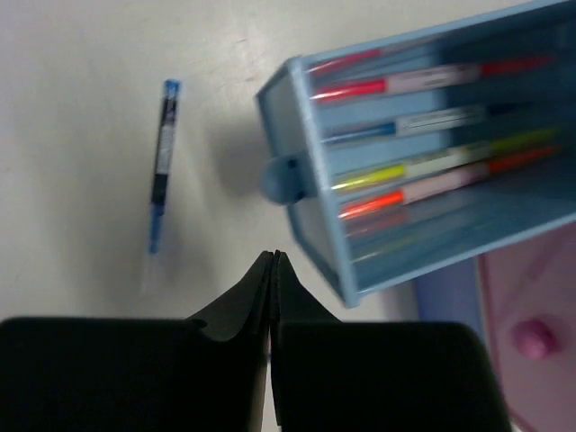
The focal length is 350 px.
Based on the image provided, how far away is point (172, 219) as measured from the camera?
0.239 m

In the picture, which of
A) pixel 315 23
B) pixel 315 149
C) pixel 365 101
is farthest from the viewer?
pixel 315 23

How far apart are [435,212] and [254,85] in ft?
0.478

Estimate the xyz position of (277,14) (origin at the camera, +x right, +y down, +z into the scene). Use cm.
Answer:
(-0.7, -13.5, 22.9)

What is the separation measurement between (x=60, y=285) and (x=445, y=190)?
9.55 inches

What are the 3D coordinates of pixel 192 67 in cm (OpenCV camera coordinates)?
(-6.1, -9.8, 22.4)

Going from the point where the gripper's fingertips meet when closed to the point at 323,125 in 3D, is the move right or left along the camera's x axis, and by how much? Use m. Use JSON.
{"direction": "right", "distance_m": 0.022}

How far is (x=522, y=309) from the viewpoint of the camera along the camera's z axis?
0.601 feet

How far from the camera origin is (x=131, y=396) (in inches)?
1.16

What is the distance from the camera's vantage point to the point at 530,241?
0.540 feet

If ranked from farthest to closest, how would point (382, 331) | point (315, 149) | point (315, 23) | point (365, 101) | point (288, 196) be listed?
1. point (315, 23)
2. point (365, 101)
3. point (288, 196)
4. point (315, 149)
5. point (382, 331)

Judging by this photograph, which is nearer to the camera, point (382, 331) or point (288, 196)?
point (382, 331)

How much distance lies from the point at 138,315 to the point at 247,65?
18.7 cm

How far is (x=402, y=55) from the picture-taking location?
0.155 meters

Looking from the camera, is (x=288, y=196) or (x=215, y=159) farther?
(x=215, y=159)

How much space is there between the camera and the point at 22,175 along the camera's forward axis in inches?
8.40

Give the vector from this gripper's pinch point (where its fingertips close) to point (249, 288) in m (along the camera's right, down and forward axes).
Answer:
(-0.005, 0.003, -0.049)

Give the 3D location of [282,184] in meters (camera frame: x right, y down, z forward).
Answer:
(-0.002, -0.013, 0.131)

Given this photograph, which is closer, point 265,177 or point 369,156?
point 265,177

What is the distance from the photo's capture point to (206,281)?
254 mm

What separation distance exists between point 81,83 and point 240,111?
0.097 m

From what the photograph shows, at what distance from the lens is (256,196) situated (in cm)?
25.0

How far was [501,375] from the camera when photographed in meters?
0.217

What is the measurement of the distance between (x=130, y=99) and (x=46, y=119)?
0.050 m

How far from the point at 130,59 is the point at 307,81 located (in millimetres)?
173

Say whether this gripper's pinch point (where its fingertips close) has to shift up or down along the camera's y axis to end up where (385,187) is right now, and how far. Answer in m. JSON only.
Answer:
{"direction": "up", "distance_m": 0.033}

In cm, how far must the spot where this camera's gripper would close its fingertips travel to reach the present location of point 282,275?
3.8
